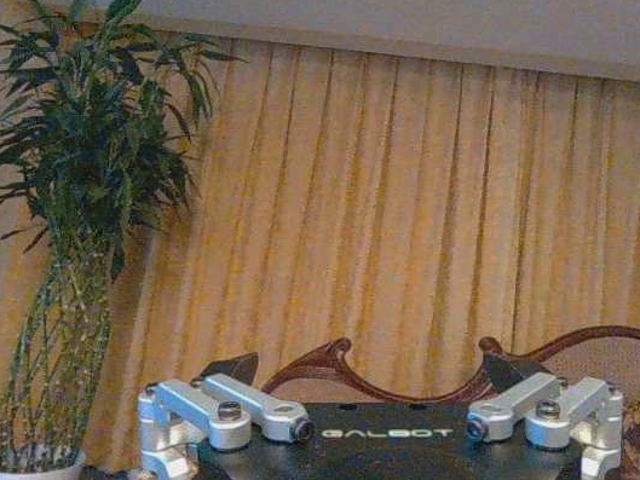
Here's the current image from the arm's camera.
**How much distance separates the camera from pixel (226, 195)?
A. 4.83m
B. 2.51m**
B

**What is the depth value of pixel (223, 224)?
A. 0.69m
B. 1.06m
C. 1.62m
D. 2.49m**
D

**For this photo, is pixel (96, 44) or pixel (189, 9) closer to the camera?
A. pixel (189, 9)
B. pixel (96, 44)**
B

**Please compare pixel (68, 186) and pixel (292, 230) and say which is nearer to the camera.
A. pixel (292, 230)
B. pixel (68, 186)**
B

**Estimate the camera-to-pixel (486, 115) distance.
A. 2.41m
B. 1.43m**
A

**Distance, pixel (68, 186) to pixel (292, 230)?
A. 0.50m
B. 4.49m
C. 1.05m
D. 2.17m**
C

